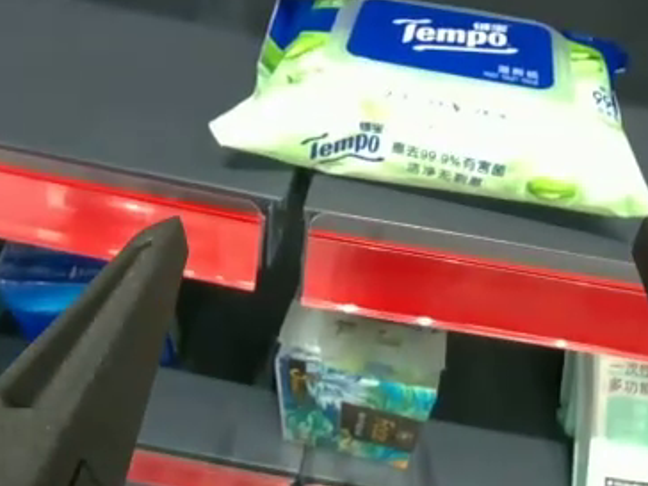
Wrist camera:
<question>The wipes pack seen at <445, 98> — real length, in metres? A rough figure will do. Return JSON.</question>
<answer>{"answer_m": 0.18}</answer>
